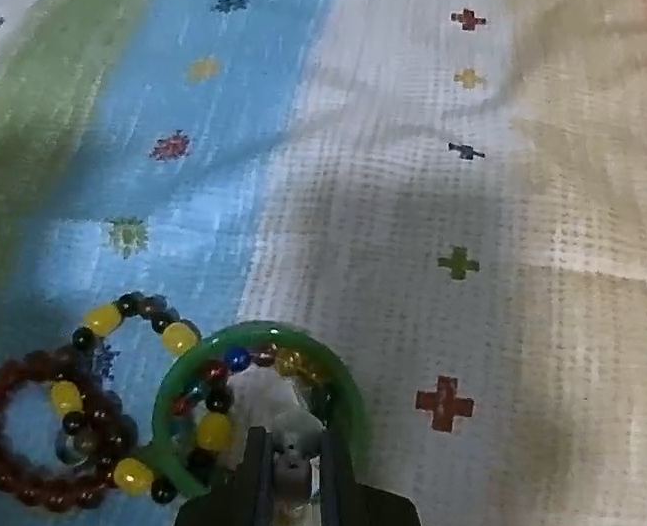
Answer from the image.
depth excess of pixel (62, 105) over pixel (300, 259) (cm)	7.6
Distance (pixel (325, 484), pixel (402, 20)) (cm)	28.3
farther from viewpoint pixel (643, 17) vs pixel (212, 290)	pixel (643, 17)
d(pixel (300, 259), pixel (447, 1)) (cm)	19.0
distance camera to pixel (402, 20) (cm)	32.2
lens-to-pixel (447, 1) distance (cm)	32.8
